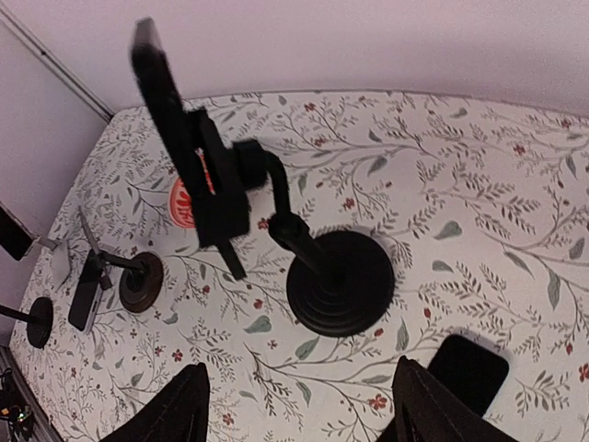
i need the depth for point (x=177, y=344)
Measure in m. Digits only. 0.355
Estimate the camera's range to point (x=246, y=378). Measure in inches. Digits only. 12.1
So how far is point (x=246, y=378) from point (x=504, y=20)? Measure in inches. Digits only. 19.6
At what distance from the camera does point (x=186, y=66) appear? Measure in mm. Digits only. 521
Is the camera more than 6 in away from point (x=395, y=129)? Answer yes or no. Yes.
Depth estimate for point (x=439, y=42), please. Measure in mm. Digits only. 322
